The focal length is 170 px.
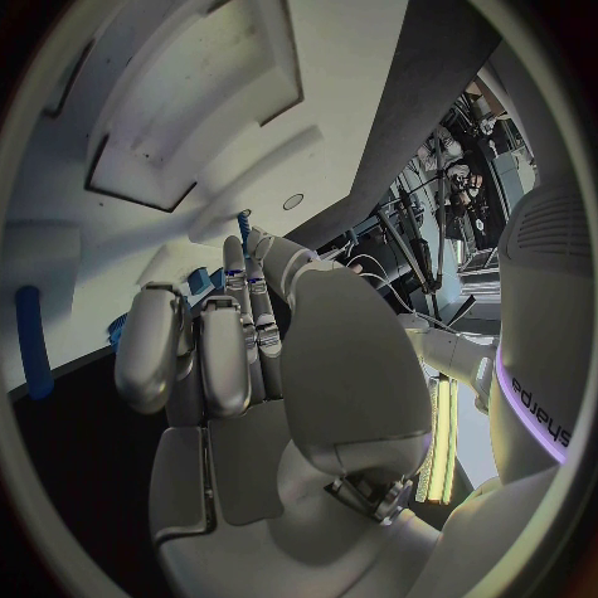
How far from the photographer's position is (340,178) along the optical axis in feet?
0.58

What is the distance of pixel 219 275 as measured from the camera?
202mm

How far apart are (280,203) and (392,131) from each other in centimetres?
13.6

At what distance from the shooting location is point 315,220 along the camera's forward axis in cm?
29.3

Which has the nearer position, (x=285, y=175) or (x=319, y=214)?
(x=285, y=175)

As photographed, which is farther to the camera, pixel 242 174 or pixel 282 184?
pixel 282 184

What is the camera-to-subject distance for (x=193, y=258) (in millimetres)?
143

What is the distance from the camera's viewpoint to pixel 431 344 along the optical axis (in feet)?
1.30

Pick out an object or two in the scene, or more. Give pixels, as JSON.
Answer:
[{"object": "blue rod", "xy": [32, 344]}]

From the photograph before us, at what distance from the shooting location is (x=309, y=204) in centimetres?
19.8

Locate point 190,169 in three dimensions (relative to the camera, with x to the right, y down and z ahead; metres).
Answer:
(-0.042, -0.041, 0.051)

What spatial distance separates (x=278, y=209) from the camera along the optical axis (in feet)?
0.52

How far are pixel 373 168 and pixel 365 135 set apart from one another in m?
0.10

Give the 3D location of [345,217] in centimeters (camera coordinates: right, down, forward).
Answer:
(11.4, -16.0, 38.6)

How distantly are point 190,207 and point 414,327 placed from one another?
542mm

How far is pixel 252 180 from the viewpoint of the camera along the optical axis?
0.10 m

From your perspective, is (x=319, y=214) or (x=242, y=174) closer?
(x=242, y=174)

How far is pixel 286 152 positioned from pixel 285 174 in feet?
0.06
